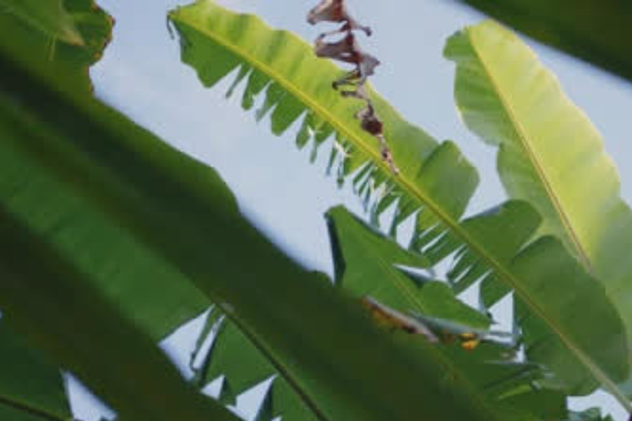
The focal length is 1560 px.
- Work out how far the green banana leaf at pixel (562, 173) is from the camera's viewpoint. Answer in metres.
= 4.77
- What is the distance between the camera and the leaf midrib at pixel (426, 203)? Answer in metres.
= 4.47
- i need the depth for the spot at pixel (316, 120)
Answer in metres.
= 4.79
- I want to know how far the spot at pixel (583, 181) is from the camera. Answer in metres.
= 4.75
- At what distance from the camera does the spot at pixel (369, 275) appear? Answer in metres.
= 3.94
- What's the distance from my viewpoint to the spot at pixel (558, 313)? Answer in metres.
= 4.11
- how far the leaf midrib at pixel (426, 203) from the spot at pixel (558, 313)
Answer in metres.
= 0.57
